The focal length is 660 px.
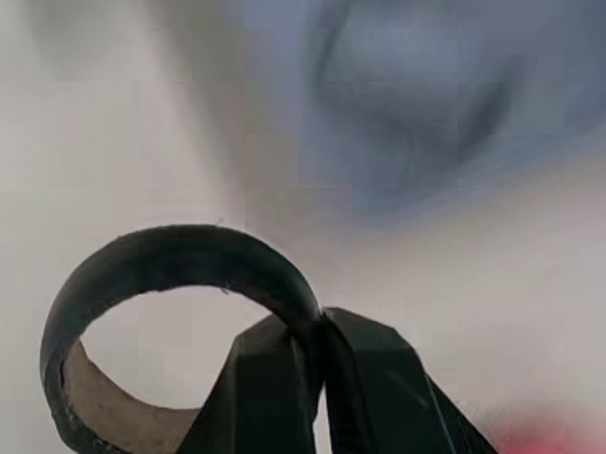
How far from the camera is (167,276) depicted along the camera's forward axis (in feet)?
0.270

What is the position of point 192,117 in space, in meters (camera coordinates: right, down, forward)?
(-0.025, -0.024, 0.146)

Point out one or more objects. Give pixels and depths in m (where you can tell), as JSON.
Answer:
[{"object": "grey plastic tool case", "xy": [410, 54], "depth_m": 0.137}, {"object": "black tape ring", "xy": [187, 248]}]

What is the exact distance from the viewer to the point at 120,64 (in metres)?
0.145

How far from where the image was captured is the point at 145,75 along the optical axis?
0.145 m

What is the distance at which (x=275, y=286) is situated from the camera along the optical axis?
0.086 m

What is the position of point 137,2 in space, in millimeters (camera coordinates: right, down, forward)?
(-36, -49, 143)

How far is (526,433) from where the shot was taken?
0.158 metres

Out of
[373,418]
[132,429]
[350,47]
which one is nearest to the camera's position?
[373,418]

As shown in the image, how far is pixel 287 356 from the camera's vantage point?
80 mm

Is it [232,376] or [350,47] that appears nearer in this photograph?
[232,376]

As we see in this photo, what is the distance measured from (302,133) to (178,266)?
0.066 m

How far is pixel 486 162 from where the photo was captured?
0.149 m

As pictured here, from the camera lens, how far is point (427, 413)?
2.76 inches

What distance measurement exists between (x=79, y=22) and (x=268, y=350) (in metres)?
0.097

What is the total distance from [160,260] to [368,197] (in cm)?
7.3

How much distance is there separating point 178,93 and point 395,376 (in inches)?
3.67

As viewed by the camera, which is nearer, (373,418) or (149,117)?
(373,418)
